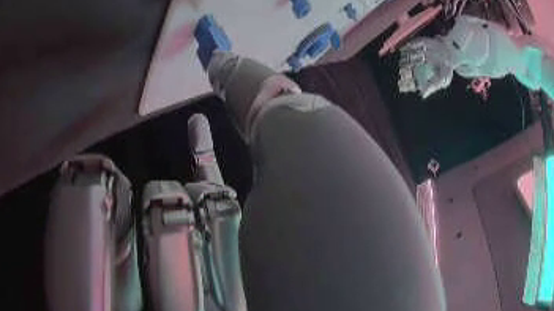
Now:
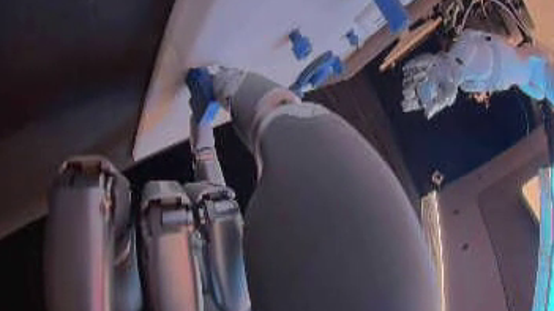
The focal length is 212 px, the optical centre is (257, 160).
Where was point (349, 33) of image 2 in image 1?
[347, 7]
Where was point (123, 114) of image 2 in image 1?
[132, 66]
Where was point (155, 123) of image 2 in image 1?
[162, 82]
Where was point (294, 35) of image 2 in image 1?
out of view
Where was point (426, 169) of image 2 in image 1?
[423, 156]
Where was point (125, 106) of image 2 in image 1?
[134, 57]
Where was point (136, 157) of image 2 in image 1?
[141, 114]
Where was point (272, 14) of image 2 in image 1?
out of view
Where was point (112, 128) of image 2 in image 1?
[120, 80]
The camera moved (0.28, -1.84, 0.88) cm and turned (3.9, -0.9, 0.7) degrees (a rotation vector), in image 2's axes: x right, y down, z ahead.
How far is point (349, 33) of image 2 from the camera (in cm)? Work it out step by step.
In image 1: (347, 7)
Lens distortion: too large to triangulate
Depth ≈ 24.9 cm
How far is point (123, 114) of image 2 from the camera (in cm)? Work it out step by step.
In image 1: (132, 66)
Lens distortion: too large to triangulate
Depth ≈ 12.3 cm
